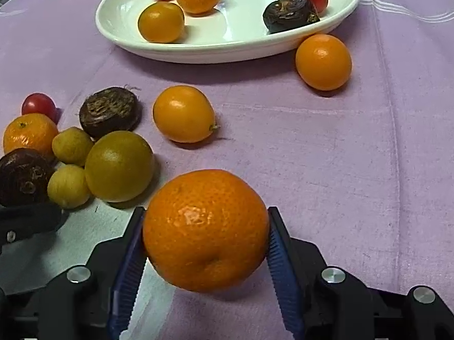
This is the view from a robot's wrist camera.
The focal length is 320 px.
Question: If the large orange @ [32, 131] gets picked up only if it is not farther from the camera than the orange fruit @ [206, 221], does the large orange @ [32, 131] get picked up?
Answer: no

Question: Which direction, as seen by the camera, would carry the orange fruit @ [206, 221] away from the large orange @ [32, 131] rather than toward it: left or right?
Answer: right

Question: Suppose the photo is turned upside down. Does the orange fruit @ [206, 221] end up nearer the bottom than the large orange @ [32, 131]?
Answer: no

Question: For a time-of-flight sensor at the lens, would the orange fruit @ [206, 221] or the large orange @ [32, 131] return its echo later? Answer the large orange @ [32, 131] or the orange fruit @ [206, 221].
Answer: the large orange

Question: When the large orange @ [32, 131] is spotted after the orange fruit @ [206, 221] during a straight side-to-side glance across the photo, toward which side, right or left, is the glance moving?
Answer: left

